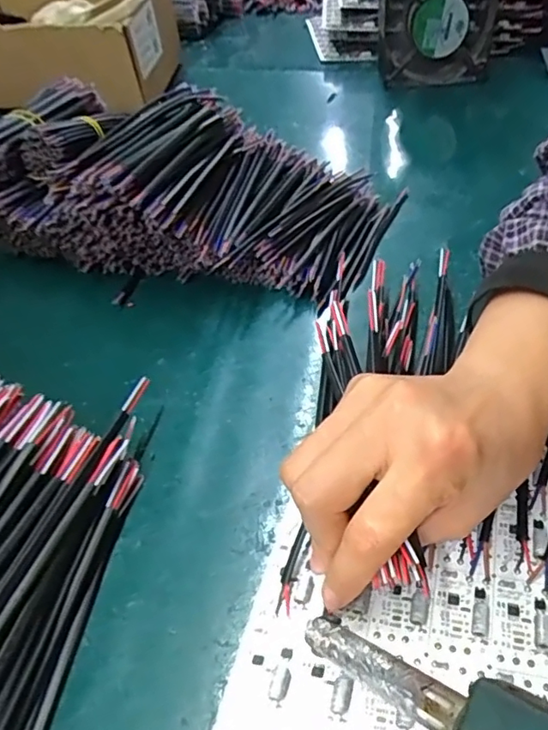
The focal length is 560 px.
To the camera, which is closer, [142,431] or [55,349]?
[142,431]

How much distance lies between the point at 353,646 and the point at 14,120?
1.505ft

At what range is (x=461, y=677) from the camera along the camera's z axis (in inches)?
7.89

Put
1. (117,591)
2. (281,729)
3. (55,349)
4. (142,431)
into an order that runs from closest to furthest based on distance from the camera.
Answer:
(281,729)
(117,591)
(142,431)
(55,349)

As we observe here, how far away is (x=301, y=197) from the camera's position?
1.450 ft

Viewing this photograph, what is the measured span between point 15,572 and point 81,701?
0.195ft

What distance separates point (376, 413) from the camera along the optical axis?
0.667 ft

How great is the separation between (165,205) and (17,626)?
25.6cm

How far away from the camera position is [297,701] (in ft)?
0.67

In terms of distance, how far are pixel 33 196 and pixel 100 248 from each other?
2.59 inches

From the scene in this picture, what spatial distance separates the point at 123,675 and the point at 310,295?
25.6 cm

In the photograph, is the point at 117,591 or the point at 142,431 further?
the point at 142,431

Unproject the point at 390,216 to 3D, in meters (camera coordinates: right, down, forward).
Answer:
(0.098, -0.119, 0.460)

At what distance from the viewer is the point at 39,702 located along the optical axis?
8.58 inches

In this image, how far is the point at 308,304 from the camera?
1.291 ft

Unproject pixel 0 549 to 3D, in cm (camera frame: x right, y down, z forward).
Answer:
(-11.2, 7.9, 24.6)

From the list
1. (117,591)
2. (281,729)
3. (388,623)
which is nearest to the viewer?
(281,729)

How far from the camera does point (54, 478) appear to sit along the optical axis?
0.27m

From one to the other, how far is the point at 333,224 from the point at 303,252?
0.04 metres

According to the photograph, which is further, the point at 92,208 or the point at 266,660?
the point at 92,208

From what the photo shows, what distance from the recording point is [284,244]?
40.6cm

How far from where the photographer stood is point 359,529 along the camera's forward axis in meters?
0.20

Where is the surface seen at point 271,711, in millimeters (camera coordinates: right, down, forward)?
(-1, 134, 204)
